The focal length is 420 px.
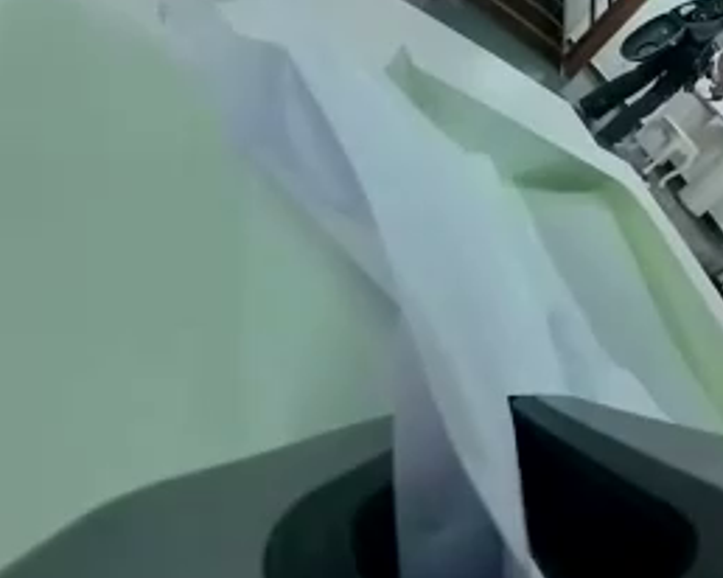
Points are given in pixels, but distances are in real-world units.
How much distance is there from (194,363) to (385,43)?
0.977 feet

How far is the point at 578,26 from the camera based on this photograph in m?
2.81

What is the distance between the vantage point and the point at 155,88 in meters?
0.17

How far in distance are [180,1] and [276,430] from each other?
223 mm

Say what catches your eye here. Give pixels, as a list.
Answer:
- paper [393, 242]

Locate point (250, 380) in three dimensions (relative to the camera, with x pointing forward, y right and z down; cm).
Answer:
(13.9, -3.5, 2.9)

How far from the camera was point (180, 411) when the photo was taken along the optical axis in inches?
4.94

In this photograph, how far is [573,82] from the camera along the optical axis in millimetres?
2903

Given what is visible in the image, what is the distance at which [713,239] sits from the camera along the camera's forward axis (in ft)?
8.06

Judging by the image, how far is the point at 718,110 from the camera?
2.27m

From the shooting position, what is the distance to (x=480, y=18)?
2381 mm

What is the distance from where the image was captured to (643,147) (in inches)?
99.03

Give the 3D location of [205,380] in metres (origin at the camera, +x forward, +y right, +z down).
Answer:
(0.133, -0.047, 0.028)
